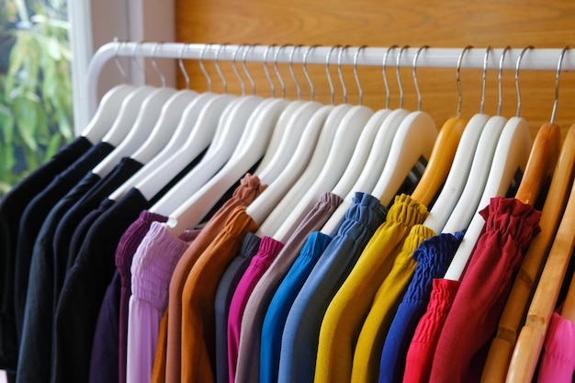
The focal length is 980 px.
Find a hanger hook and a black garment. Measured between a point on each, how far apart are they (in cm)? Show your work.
Hanger hook: pixel (558, 83), depth ~ 111.9 cm
Black garment: pixel (38, 219), depth ~ 131.2 cm
Gap across the image ~ 66.6 cm
Depth gap = 131.2 - 111.9 = 19.3 cm
Distance = sqrt(gap across the image**2 + depth gap**2) = sqrt(66.6**2 + 19.3**2) = 69.3 cm
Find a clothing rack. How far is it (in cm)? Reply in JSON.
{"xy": [321, 56], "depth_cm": 130.1}
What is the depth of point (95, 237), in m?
1.20
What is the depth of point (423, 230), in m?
1.07
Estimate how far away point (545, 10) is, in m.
1.41
